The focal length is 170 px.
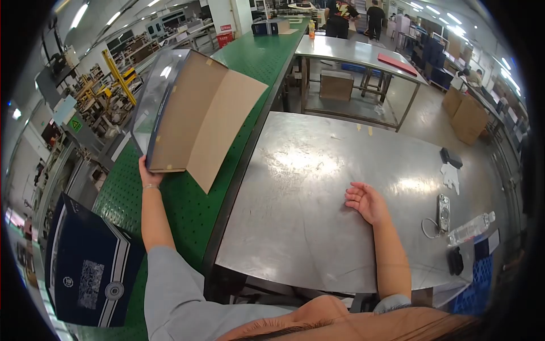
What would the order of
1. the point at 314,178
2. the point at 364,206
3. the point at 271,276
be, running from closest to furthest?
the point at 271,276 < the point at 364,206 < the point at 314,178

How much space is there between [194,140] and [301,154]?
14.89 inches

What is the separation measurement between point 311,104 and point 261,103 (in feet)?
5.081

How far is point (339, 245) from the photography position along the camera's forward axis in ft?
1.346

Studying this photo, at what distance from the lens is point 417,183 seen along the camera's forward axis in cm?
46.9

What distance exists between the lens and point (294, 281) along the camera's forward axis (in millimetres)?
379

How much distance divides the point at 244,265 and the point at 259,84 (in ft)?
1.684

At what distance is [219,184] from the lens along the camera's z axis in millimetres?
549

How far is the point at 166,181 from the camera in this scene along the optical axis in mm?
569

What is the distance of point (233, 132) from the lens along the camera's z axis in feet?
1.596

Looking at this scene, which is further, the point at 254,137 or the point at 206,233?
the point at 254,137

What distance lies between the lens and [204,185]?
1.764 feet

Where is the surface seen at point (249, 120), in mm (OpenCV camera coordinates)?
(-81, -223, 706)

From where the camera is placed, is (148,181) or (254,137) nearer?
(148,181)

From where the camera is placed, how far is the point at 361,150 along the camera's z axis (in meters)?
0.579

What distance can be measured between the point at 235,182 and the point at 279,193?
14.7 cm

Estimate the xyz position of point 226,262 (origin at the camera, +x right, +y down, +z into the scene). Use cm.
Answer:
(-11.7, 24.2, 42.3)

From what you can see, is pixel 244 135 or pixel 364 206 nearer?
pixel 364 206

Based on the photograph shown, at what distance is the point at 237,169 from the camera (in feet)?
1.895

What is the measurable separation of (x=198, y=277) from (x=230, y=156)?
0.411m

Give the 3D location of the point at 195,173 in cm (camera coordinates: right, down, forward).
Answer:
(-25.7, -0.4, 56.6)

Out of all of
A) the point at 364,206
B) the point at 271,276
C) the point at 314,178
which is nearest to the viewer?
the point at 271,276

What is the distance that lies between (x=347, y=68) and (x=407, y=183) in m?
2.510
